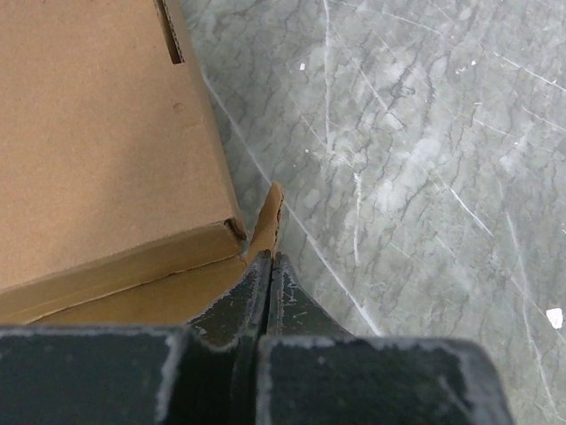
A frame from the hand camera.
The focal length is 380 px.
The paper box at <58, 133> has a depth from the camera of 0.13 metres.
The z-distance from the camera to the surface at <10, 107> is 0.13 metres.
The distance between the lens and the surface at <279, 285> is 0.11 metres.
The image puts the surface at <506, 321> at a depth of 0.18 metres.
